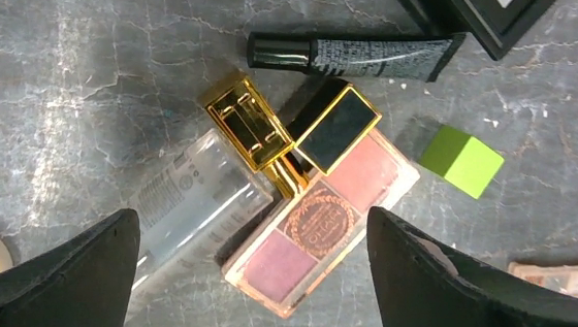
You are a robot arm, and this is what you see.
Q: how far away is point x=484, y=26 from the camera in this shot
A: 7.2 in
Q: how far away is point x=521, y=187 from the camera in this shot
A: 10.5 in
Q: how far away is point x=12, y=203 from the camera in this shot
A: 7.4 in
